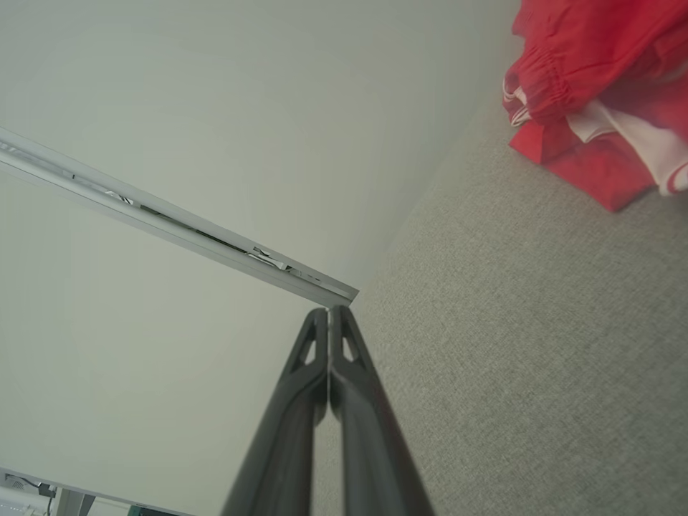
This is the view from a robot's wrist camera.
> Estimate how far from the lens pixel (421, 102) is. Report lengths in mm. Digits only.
632
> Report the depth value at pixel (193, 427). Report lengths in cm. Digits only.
92.8
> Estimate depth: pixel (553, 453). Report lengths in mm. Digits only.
160
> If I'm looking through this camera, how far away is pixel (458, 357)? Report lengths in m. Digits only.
0.233
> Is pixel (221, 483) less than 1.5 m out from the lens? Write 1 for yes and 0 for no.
1
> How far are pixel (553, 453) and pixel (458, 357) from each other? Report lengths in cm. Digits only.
7.9
